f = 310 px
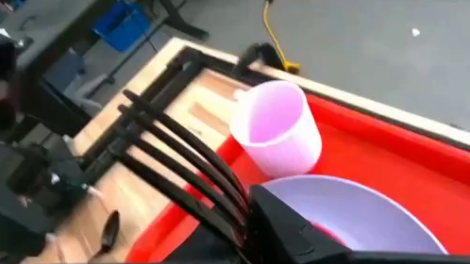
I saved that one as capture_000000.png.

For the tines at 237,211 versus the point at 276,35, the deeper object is the point at 276,35.
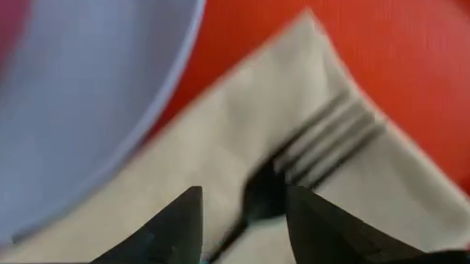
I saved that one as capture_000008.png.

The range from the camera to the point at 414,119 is 0.15 m.
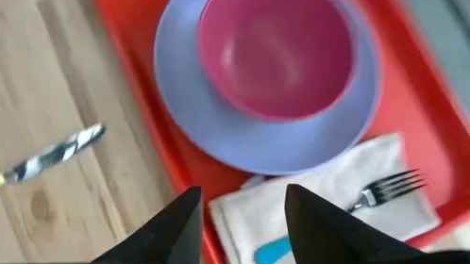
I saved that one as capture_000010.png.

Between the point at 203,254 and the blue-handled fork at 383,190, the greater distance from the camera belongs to the blue-handled fork at 383,190.
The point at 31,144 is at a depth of 0.30 m.
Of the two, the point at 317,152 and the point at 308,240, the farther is the point at 317,152.
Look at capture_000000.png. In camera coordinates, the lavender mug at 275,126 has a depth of 0.39 m.
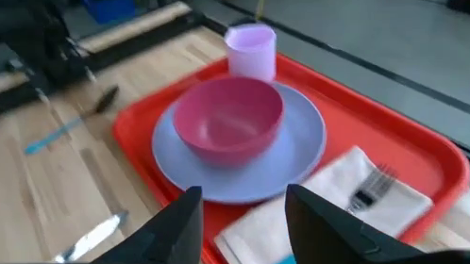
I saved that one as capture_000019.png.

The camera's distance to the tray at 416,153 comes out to 0.44 m.
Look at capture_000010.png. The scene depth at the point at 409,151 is 0.39 m.
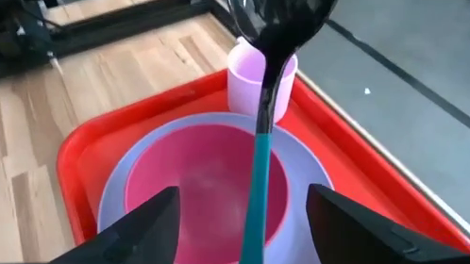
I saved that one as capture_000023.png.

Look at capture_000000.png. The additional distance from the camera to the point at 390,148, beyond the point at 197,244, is 0.28 m.
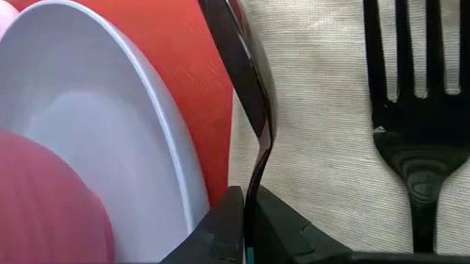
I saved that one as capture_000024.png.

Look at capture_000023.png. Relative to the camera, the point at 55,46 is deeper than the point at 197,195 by 0.19 m.
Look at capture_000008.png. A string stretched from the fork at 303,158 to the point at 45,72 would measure 0.14 m.
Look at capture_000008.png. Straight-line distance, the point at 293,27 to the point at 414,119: 0.07 m.
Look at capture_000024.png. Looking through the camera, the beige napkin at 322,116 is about 0.11 m away.
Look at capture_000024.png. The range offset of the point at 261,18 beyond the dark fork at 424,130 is 0.03 m.
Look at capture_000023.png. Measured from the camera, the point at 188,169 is 0.33 m away.
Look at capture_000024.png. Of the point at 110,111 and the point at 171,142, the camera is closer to the point at 171,142.
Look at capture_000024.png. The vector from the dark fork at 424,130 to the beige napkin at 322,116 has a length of 0.03 m.
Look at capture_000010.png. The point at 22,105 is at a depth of 0.30 m.
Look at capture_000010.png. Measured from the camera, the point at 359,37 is 0.37 m away.
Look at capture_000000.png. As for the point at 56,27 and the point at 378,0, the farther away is the point at 378,0.
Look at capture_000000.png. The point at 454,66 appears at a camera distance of 1.36 m.
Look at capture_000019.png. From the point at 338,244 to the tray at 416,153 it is 0.44 m.
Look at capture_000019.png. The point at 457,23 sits 2.38 m from the camera.
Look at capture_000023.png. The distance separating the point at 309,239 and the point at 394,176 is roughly 0.13 m.
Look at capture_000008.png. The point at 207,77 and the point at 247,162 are 0.05 m apart.
